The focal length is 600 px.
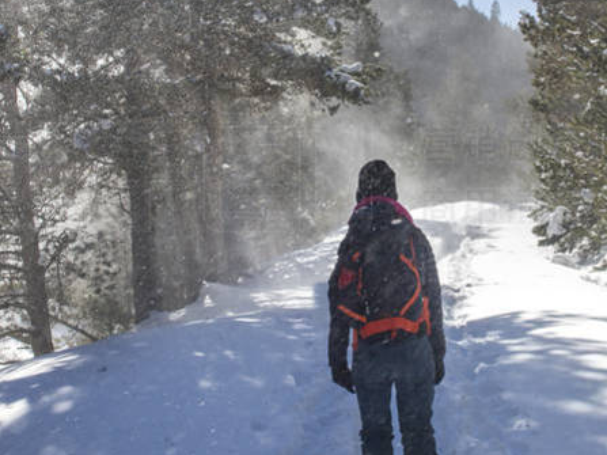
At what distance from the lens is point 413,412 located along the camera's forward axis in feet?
14.3

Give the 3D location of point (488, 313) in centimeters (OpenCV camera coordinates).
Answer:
(341, 155, 1060)

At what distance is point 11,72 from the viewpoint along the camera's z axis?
1249 centimetres

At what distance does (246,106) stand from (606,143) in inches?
423

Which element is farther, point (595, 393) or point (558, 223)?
point (558, 223)

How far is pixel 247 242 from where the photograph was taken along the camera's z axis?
36059 millimetres

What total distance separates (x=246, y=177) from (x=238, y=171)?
5.13ft

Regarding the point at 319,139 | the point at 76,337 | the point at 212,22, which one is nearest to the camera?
the point at 212,22

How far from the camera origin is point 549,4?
15111 millimetres

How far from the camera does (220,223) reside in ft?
66.8

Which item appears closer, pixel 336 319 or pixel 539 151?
pixel 336 319

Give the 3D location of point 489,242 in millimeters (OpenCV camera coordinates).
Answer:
(7402, 577, 22648)

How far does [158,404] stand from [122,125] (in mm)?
8790

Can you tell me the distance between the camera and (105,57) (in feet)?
48.7

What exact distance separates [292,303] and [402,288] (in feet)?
30.1

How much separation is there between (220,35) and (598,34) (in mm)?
9389

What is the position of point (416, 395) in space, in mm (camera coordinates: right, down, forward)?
(844, 1198, 4337)

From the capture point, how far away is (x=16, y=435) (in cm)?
617

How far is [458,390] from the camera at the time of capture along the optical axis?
697 cm

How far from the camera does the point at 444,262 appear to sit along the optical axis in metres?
19.3

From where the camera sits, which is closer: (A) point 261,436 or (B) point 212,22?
(A) point 261,436

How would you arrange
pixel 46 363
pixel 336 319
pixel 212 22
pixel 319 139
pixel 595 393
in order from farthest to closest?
pixel 319 139 → pixel 212 22 → pixel 46 363 → pixel 595 393 → pixel 336 319

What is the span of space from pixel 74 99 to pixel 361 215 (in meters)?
11.3
